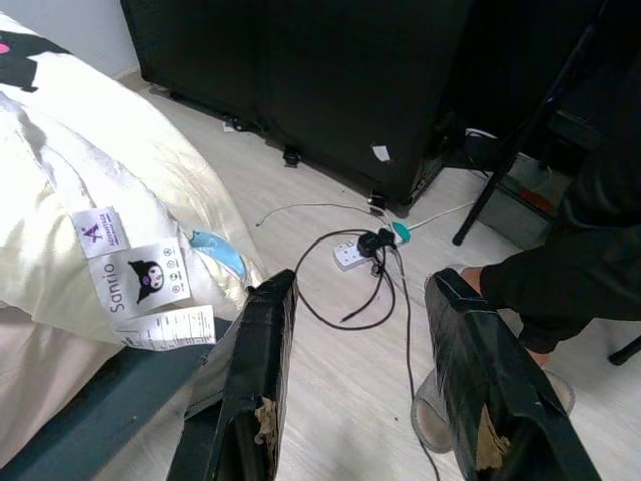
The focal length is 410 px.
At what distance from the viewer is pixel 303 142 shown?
102.0 centimetres

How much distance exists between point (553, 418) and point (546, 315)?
0.61 meters

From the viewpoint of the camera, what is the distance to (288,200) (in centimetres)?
102.3

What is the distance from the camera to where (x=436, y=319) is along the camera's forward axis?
0.318 feet

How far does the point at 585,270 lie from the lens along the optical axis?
1.593 ft

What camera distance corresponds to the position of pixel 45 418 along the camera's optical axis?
1.463 ft

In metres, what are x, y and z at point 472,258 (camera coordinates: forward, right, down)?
(0.946, 0.352, 0.052)

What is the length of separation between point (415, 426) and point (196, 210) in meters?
0.53

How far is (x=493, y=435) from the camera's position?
0.219 ft

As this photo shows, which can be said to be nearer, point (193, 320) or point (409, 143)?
point (193, 320)

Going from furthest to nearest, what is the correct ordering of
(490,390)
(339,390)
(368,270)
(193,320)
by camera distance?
(368,270), (339,390), (193,320), (490,390)

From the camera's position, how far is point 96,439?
0.57 metres

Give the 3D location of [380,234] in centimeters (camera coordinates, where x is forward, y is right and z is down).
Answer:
(92.5, 13.5, -0.2)

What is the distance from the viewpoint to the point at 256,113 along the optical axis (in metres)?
1.05

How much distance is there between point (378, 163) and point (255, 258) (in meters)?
0.48

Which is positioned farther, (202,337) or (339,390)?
(339,390)

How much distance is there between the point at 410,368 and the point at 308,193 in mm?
487

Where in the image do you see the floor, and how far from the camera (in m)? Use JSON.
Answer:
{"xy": [331, 402], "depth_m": 0.730}
